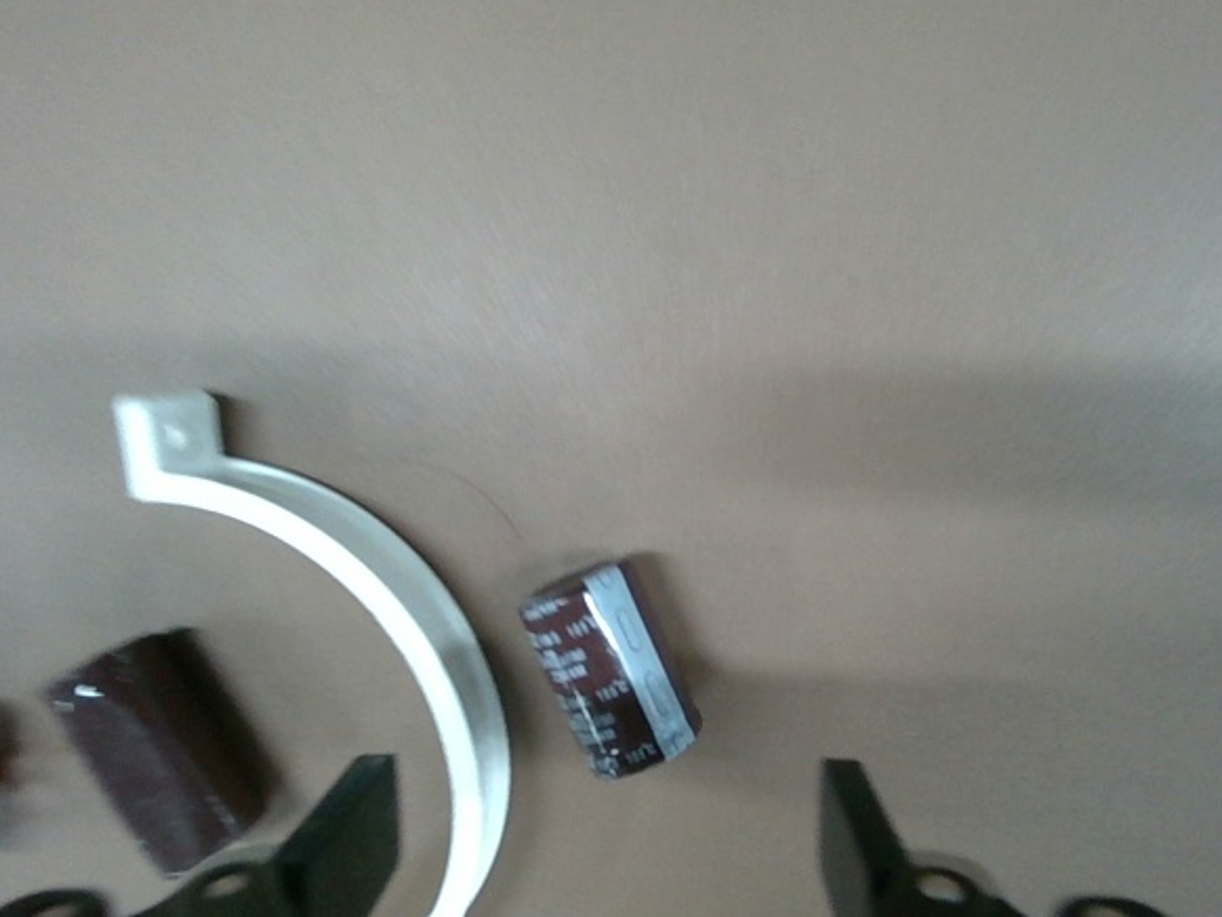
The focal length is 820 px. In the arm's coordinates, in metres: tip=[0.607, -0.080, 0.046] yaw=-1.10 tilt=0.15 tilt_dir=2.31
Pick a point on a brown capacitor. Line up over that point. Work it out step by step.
Brown capacitor: at (594, 632)
Where the gripper would land: (625, 767)
Gap right in the picture ≈ -0.005 m
Gap up in the picture ≈ 0.032 m
Picture right, in the arm's axes = (cos(yaw), sin(yaw)) = (cos(-1.10), sin(-1.10)) = (0.454, -0.891)
Picture up, in the arm's axes = (-sin(yaw), cos(yaw)) = (0.891, 0.454)
Move = gap right × picture right + gap up × picture up = -0.005 × (0.454, -0.891) + 0.032 × (0.891, 0.454) = (0.026, 0.019) m
Goal = tip + move = (0.607, -0.080) + (0.026, 0.019) = (0.633, -0.061) m
Distance to move = √(0.026² + 0.019²) = 0.032 m
Lined up already (within 0.02 m)? 0.032 ≥ 0.02, so no
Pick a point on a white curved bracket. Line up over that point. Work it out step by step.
White curved bracket: at (177, 463)
Where the gripper would land: (625, 767)
Gap right in the picture ≈ -0.114 m
Gap up in the picture ≈ 0.069 m
Picture right, in the arm's axes = (cos(yaw), sin(yaw)) = (cos(-1.10), sin(-1.10)) = (0.454, -0.891)
Picture up, in the arm's axes = (-sin(yaw), cos(yaw)) = (0.891, 0.454)
Move = gap right × picture right + gap up × picture up = -0.114 × (0.454, -0.891) + 0.069 × (0.891, 0.454) = (0.010, 0.133) m
Goal = tip + move = (0.607, -0.080) + (0.010, 0.133) = (0.617, 0.053) m
Distance to move = √(0.010² + 0.133²) = 0.133 m
Lined up already (within 0.02 m)? 0.133 ≥ 0.02, so no
